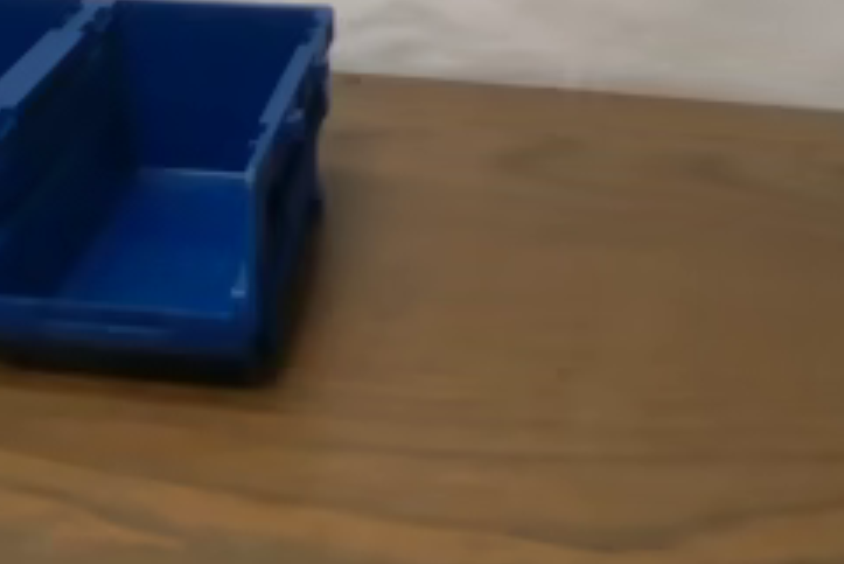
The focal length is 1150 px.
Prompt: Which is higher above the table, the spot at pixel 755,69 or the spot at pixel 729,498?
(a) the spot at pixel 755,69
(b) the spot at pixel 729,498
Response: (a) the spot at pixel 755,69

